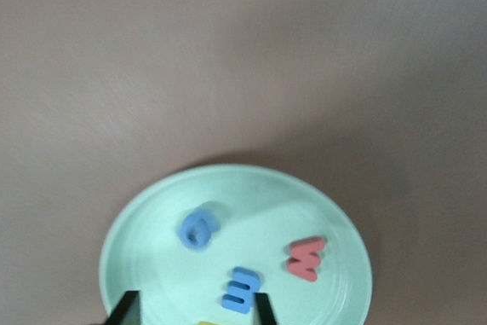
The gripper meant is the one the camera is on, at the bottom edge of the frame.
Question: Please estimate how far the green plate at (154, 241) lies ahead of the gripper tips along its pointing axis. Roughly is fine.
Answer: Still 10 cm.

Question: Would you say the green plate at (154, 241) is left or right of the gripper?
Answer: My answer: left.

